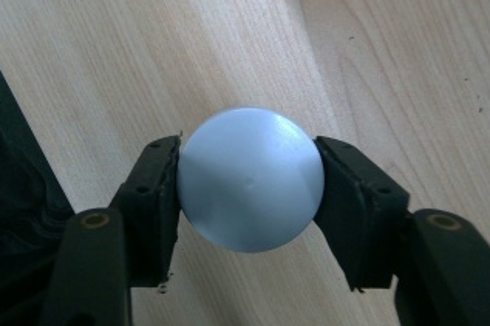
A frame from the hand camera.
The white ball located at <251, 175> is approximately 3.8cm in width.
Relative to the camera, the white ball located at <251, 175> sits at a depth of 8.3cm.
